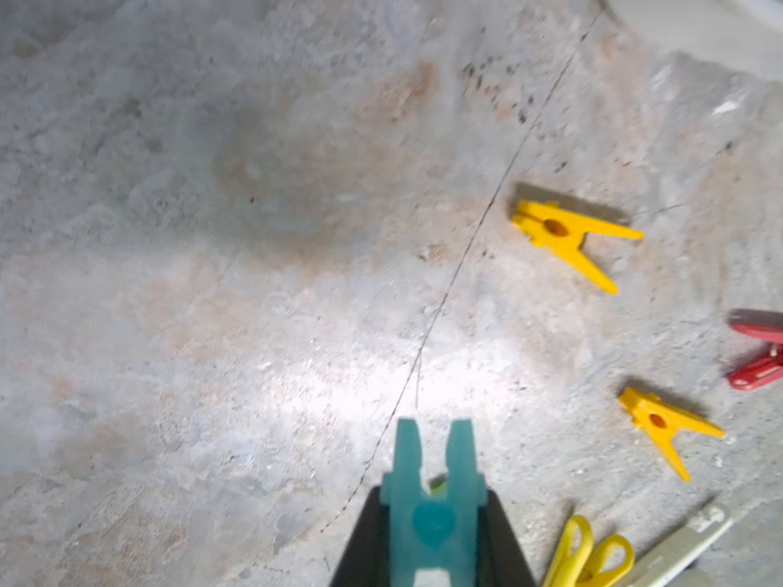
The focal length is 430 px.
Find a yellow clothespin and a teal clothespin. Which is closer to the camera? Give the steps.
Yellow clothespin: pixel (555, 227), depth ≈ 18.0 cm
Teal clothespin: pixel (431, 528), depth ≈ 8.0 cm
Compare the depths: 8.0 < 18.0
Closer: teal clothespin
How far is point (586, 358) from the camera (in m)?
0.203
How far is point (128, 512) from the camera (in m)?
0.179
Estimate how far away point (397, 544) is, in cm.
8.0
